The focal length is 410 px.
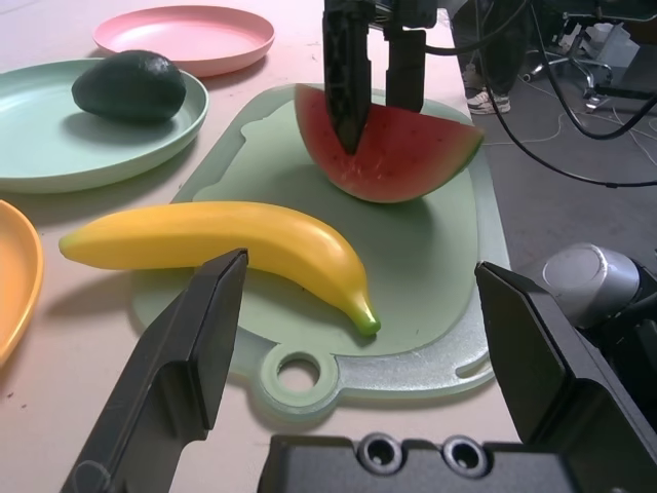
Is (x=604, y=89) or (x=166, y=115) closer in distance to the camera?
(x=166, y=115)

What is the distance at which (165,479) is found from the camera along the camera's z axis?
0.08 metres

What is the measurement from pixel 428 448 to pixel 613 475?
38 mm

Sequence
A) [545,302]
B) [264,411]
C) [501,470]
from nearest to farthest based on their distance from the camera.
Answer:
[501,470], [545,302], [264,411]

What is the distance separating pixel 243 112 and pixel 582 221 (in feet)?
5.39

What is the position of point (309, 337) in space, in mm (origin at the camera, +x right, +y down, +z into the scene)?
(-9, 41, 186)

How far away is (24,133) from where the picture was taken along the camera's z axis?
0.30m

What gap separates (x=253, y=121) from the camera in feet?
1.11

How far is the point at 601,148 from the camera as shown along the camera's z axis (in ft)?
6.55

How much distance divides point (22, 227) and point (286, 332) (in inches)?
5.85

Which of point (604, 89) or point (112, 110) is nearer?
point (112, 110)

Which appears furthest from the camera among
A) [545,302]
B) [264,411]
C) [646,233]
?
[646,233]

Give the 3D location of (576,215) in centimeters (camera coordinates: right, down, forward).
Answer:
(99.7, -13.5, 161.8)

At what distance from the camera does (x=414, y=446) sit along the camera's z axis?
0.06 meters

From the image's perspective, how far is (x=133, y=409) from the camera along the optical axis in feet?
0.22

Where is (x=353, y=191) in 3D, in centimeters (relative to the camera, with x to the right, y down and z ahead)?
(1.6, -3.7, 26.4)

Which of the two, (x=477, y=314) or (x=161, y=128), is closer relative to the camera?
(x=477, y=314)

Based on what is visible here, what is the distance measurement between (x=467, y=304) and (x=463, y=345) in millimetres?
25

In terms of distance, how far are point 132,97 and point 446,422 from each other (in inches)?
11.70

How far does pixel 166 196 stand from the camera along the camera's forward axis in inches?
10.45

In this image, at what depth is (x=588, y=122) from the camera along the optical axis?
7.325ft

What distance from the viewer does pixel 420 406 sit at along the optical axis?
0.17 m
